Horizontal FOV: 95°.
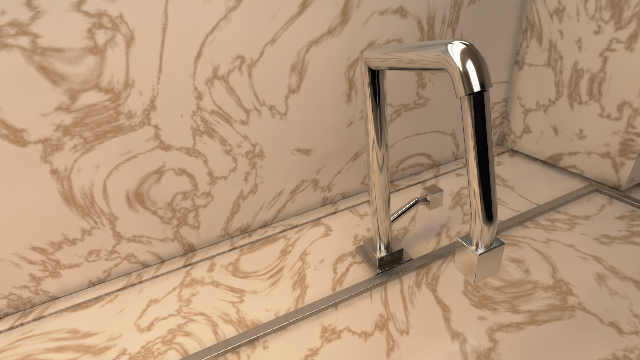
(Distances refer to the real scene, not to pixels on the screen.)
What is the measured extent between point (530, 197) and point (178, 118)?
1032 mm

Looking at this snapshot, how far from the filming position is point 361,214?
956mm

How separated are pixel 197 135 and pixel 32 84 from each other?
1.074ft

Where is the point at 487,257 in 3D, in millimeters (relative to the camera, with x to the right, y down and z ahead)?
(229, 106, 403)

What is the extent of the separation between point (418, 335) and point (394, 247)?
8.27 inches

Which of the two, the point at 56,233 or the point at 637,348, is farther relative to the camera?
the point at 56,233

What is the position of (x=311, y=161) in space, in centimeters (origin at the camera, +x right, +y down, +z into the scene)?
(-2.6, -5.8, 92.0)

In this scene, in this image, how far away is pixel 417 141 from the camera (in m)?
1.036

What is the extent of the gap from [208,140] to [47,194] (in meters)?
0.389

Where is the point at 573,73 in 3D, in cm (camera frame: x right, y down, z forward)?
(75.6, -31.7, 88.0)

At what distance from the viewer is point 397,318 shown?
24.88 inches

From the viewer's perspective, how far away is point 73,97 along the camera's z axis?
642 mm

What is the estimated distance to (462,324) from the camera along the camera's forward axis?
60.0cm

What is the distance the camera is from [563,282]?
2.120 ft

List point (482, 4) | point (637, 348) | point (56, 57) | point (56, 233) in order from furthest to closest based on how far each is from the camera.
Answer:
point (482, 4)
point (56, 233)
point (56, 57)
point (637, 348)

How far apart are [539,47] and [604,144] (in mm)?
356

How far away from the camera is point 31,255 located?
0.749 m

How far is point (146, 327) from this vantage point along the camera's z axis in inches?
27.84

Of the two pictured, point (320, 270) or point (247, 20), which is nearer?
point (247, 20)

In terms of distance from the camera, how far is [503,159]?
1.114m

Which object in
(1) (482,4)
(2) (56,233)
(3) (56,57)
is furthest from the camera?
(1) (482,4)

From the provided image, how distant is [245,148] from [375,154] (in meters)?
0.391

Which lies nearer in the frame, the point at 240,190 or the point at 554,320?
the point at 554,320
